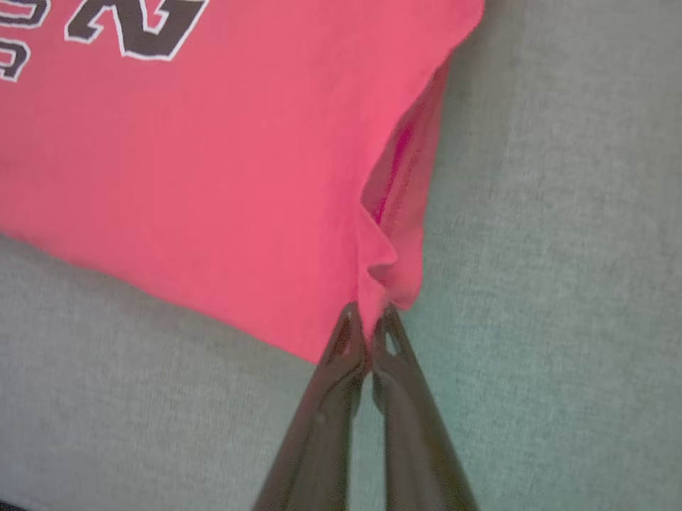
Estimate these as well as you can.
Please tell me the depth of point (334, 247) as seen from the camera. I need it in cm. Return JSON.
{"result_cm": 13.9}

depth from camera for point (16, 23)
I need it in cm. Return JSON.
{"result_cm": 19.6}

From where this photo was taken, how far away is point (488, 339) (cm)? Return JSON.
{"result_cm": 14.4}

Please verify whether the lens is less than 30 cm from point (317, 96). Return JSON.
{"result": true}

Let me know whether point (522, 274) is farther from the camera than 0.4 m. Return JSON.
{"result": false}

